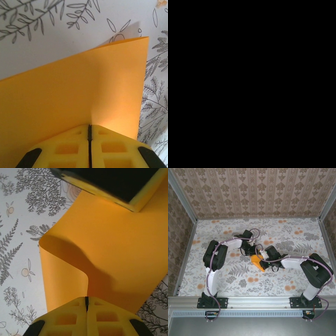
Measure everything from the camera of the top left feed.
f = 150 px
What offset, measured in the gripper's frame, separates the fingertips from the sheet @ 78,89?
0.6 cm to the left, then 3.3 cm up, then 0.4 cm back
